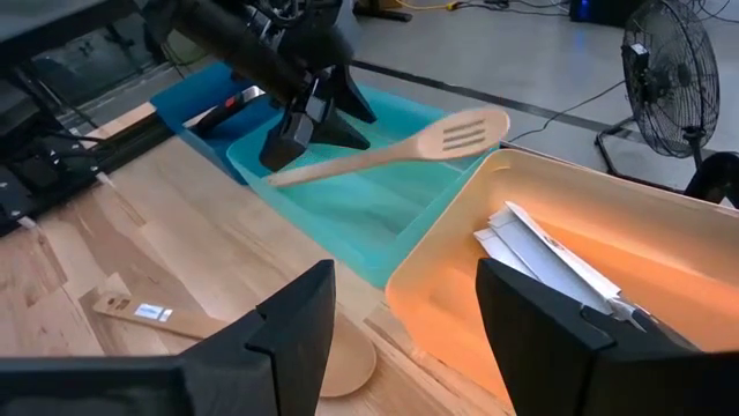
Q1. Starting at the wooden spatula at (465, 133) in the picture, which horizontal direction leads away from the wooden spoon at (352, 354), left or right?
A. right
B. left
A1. A.

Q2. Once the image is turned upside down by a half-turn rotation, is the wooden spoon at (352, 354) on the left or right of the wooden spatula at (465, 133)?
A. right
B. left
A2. A.

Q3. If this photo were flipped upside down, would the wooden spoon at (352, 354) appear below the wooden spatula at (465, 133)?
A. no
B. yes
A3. A.

